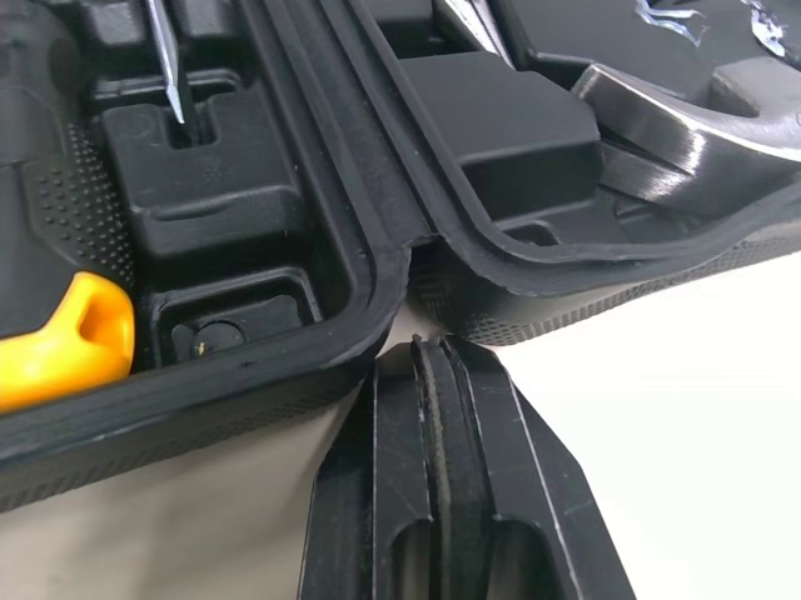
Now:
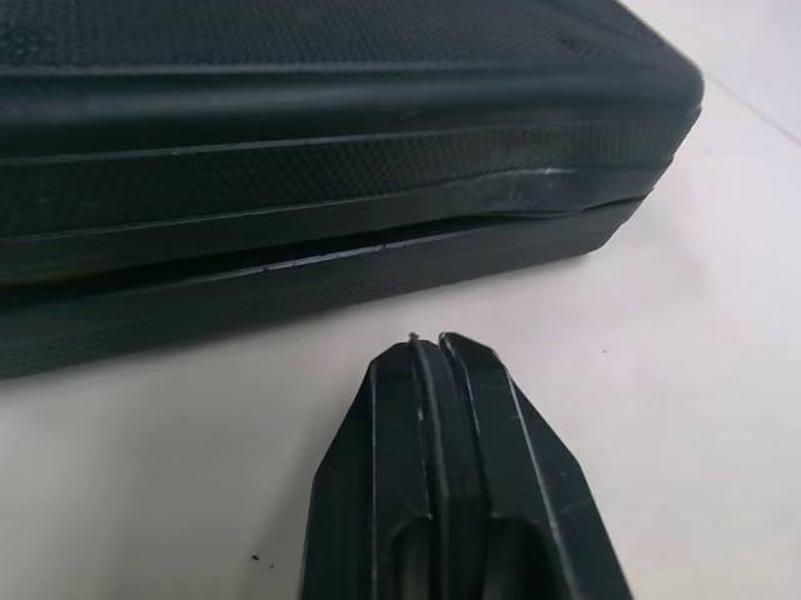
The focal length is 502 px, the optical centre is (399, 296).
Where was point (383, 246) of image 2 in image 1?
moved
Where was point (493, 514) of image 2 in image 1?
on the gripper
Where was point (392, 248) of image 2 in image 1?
moved
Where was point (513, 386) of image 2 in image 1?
on the gripper
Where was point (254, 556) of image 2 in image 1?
out of view
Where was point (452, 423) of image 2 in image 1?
on the gripper
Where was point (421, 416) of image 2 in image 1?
on the gripper
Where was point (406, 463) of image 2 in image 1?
on the gripper
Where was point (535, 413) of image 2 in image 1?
on the gripper
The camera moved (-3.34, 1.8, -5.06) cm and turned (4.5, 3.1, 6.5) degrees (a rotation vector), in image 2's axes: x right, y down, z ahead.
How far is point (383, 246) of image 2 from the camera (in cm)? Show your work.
Match in image 1: it moved, so can't triangulate
Depth by eye ≈ 11.1 cm
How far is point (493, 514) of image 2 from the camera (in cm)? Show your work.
Match in image 1: it moves with the camera, so can't triangulate
Depth by eye ≈ 5.7 cm
